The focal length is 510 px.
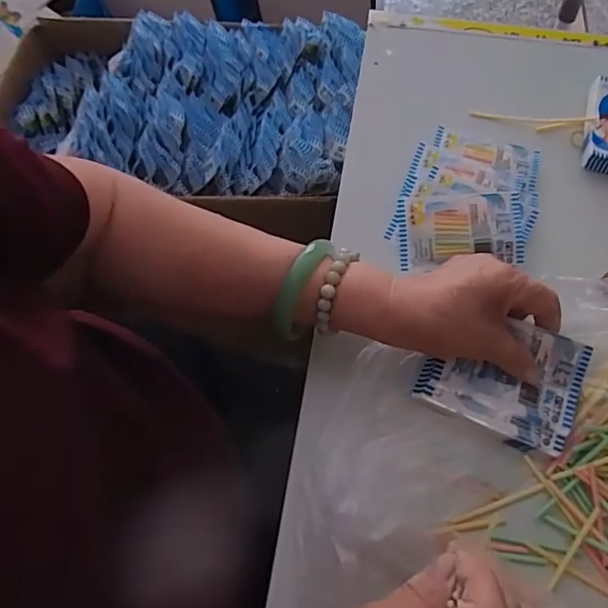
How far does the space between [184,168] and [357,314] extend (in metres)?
0.350

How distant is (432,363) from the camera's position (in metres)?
0.381

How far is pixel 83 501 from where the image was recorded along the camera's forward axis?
272mm

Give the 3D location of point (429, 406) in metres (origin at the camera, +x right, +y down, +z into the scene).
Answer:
(0.095, 0.072, 0.372)

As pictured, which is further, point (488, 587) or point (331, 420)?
point (331, 420)

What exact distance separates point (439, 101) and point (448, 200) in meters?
0.263

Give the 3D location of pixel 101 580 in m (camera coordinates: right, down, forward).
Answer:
(-0.084, 0.121, 0.273)

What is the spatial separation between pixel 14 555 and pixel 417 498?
0.713 ft

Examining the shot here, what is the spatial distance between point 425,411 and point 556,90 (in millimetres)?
449

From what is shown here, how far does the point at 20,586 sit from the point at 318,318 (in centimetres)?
19.0

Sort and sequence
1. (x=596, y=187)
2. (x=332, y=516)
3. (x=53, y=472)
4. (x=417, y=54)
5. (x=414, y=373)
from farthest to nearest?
(x=417, y=54), (x=596, y=187), (x=414, y=373), (x=332, y=516), (x=53, y=472)

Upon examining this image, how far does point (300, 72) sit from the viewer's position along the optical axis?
65.3 centimetres

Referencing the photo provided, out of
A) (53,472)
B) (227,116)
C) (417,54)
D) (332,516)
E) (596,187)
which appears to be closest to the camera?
(53,472)

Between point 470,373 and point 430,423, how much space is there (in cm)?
4.7

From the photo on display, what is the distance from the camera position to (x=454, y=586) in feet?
0.945

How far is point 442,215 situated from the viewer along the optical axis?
1.382ft

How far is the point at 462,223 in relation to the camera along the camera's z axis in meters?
0.415

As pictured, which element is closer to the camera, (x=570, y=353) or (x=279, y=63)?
(x=570, y=353)

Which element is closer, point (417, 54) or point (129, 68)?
point (417, 54)

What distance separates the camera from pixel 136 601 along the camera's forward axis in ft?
0.948

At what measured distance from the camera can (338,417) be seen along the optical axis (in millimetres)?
386

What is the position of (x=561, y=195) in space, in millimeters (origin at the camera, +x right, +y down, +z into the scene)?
(276, -115, 492)

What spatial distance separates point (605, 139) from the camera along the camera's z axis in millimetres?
432
